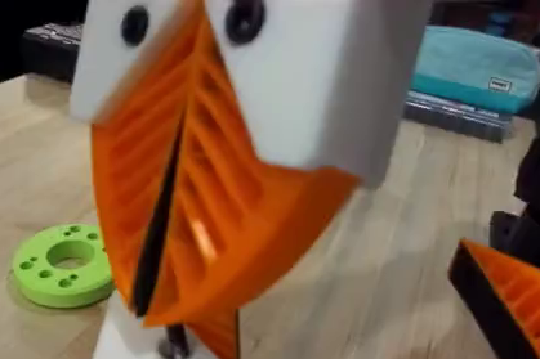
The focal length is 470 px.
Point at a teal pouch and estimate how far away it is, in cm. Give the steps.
Location: (477, 68)
Edges: (470, 104), (487, 34)
Size in the image = sqrt((487 - 470)^2 + (104 - 34)^2) = 72 px
Actual size: about 10.8 cm
Depth = focal length * actual size / size in the image = 470 * 10.8 / 72 = 70.5 cm
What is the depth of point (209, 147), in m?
0.13
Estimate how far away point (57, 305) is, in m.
0.36
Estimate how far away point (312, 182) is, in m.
0.11
